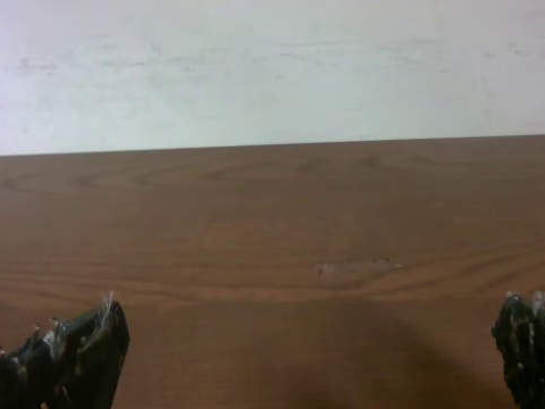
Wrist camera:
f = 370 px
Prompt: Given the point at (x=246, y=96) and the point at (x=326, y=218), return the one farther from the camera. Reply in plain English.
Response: Measured from the camera, the farther of the point at (x=246, y=96) and the point at (x=326, y=218) is the point at (x=246, y=96).

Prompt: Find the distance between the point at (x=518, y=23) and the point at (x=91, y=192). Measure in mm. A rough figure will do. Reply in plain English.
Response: A straight line from the point at (x=518, y=23) to the point at (x=91, y=192) would be 644 mm long.

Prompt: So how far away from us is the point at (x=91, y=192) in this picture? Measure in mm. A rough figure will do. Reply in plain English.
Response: Measured from the camera, the point at (x=91, y=192) is 528 mm away.

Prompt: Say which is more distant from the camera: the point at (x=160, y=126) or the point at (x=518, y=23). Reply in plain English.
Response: Between the point at (x=160, y=126) and the point at (x=518, y=23), the object deeper in the scene is the point at (x=160, y=126).

